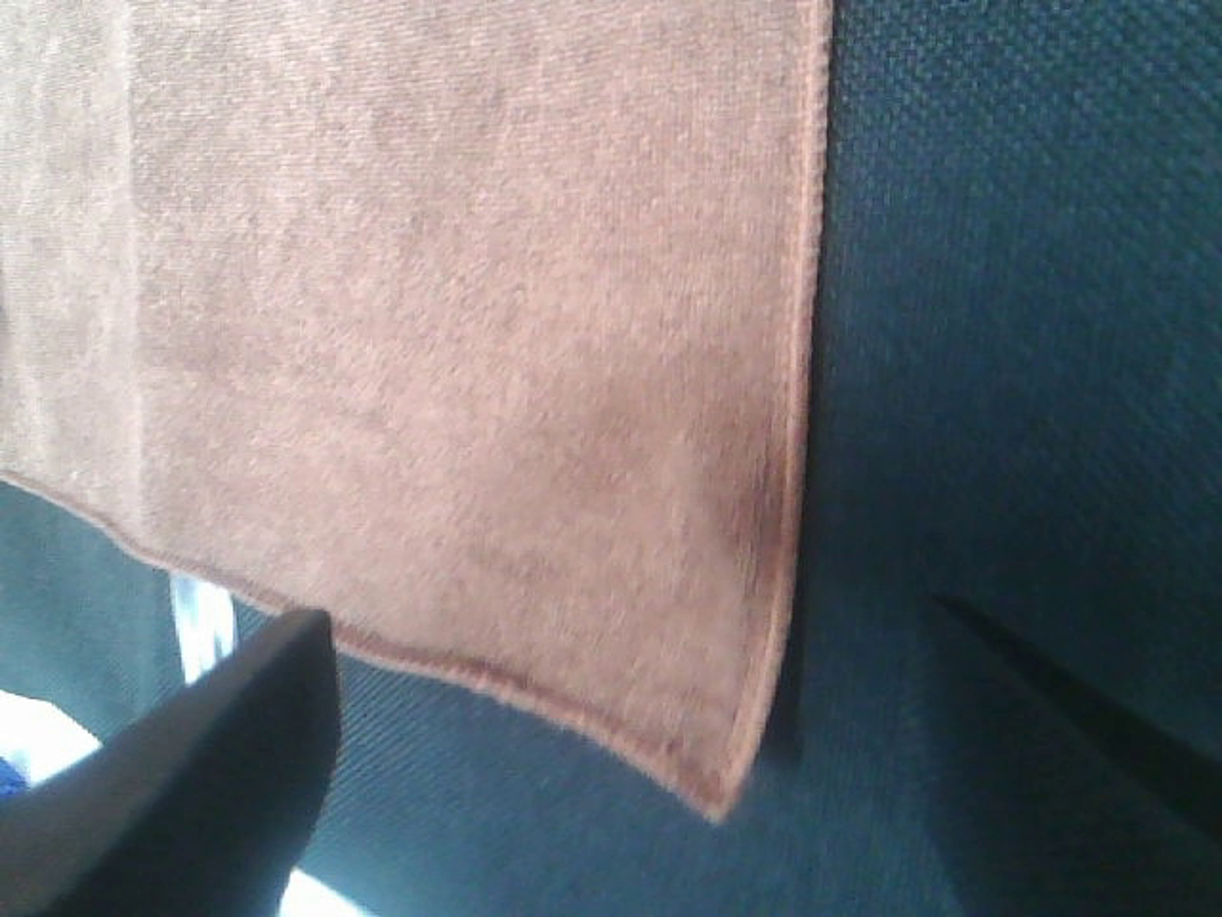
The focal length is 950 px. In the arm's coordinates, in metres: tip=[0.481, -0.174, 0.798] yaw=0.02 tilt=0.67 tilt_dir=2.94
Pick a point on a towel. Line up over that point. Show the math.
Towel: at (461, 325)
Going straight down, the gripper lands at: (776, 570)
Gap right in the picture ≈ -0.072 m
Gap up in the picture ≈ 0.034 m
Picture right, in the arm's axes = (cos(yaw), sin(yaw)) = (cos(0.02), sin(0.02)) = (1.000, 0.020)
Picture up, in the arm's axes = (-sin(yaw), cos(yaw)) = (-0.020, 1.000)
Move = gap right × picture right + gap up × picture up = -0.072 × (1.000, 0.020) + 0.034 × (-0.020, 1.000) = (-0.073, 0.033) m
New position = tip + move = (0.481, -0.174) + (-0.073, 0.033) = (0.408, -0.141) m
Length of the move = √((-0.073)² + 0.033²) = 0.080 m
Lined up to begin with (within 0.02 m)? 0.080 ≥ 0.02, so no
